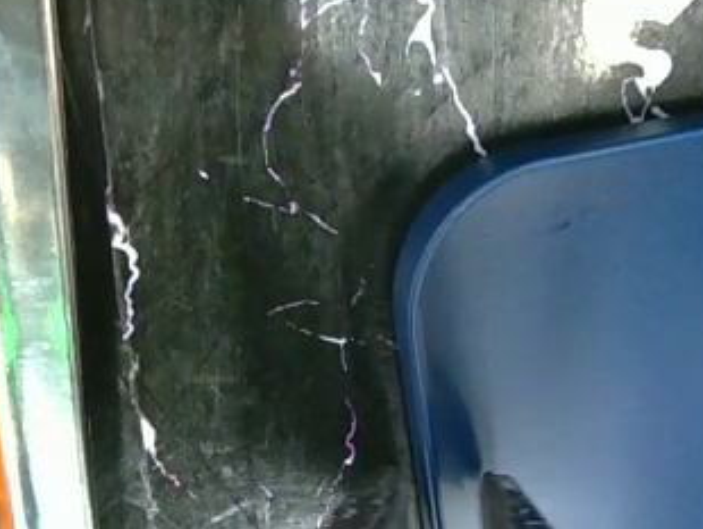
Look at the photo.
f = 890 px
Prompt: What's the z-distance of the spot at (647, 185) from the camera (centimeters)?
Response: The depth is 14 cm.

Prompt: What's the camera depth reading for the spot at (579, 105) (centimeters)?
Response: 13 cm or so.

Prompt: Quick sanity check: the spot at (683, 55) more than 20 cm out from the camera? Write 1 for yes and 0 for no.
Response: 0

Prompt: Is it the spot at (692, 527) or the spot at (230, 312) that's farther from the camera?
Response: My answer is the spot at (692, 527).

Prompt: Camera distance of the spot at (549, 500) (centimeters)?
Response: Estimated at 15 cm.

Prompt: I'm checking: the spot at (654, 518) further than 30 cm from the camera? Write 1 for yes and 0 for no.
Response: 0

